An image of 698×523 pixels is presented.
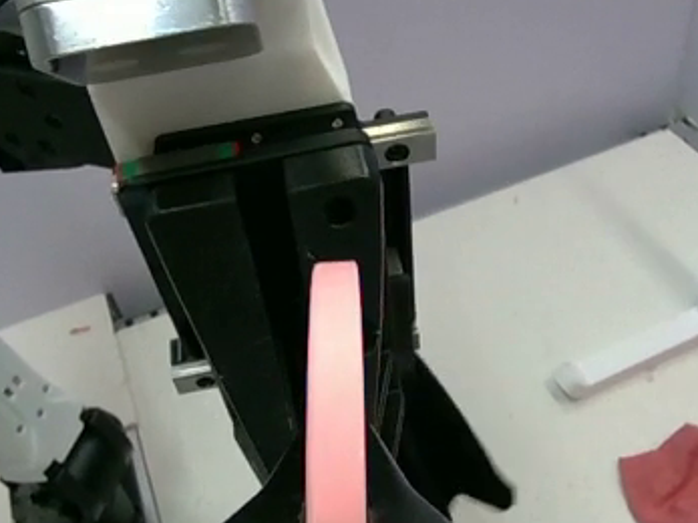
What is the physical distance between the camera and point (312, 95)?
0.187 m

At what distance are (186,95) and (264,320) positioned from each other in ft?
0.186

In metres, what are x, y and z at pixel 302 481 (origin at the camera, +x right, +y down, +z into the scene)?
(-0.007, 0.031, 0.109)

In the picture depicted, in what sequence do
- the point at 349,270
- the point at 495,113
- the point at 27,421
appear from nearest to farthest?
the point at 349,270 → the point at 27,421 → the point at 495,113

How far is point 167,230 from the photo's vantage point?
0.183 metres

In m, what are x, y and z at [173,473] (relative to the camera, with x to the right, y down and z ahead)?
(-0.161, 0.195, 0.712)

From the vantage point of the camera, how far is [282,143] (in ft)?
0.613

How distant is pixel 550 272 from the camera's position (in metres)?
0.833

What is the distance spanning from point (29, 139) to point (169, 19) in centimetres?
16.9

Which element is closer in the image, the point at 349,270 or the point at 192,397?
the point at 349,270

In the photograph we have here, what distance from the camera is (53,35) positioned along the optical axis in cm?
14.0

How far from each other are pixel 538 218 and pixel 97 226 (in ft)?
1.571

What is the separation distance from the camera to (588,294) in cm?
80.4

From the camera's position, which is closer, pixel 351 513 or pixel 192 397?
pixel 351 513

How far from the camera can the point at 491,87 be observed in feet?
2.951

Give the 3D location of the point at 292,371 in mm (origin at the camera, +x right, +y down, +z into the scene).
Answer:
(-15, 29, 209)

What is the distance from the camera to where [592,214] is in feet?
2.920

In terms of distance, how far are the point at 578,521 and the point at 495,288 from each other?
272mm

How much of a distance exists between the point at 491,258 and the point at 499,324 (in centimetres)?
9.6

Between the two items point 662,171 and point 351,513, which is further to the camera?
point 662,171

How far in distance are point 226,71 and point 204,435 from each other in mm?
607

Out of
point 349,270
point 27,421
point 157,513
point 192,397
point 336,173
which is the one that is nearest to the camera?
point 349,270

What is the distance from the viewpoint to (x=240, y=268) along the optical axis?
0.189 m
